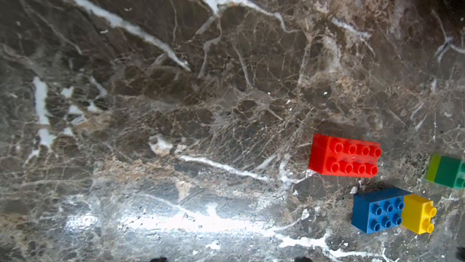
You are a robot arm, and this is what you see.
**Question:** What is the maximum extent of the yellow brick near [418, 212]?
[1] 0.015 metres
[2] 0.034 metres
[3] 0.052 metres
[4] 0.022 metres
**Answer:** 2

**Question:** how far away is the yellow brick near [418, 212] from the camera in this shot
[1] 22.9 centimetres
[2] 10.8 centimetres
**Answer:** 1

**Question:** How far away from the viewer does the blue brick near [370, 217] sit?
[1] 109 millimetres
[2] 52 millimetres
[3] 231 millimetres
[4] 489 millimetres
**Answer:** 3

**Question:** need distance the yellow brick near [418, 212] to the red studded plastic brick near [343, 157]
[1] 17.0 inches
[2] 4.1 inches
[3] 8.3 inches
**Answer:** 2

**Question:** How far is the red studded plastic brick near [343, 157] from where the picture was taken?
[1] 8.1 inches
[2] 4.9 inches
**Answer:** 1

